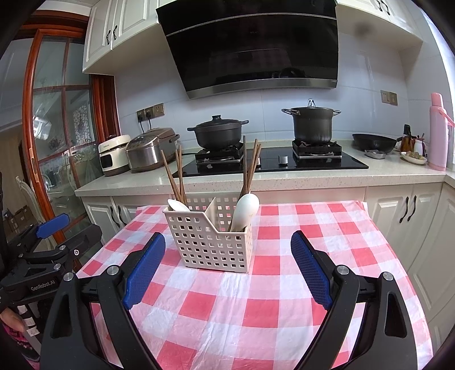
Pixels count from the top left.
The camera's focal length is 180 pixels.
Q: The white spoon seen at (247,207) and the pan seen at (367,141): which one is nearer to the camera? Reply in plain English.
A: Looking at the white spoon seen at (247,207) and the pan seen at (367,141), what sits nearer the lens is the white spoon.
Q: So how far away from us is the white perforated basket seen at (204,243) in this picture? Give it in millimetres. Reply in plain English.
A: The white perforated basket seen at (204,243) appears at a camera distance of 316 millimetres.
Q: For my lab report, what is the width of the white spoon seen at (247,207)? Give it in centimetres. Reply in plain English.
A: The white spoon seen at (247,207) measures 3.1 centimetres across.
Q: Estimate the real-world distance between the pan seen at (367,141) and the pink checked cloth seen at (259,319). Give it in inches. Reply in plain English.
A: Going straight from the pan seen at (367,141) to the pink checked cloth seen at (259,319) covers 38.9 inches.
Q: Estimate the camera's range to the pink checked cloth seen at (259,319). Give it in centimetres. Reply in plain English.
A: The pink checked cloth seen at (259,319) has a depth from the camera of 22.0 centimetres.
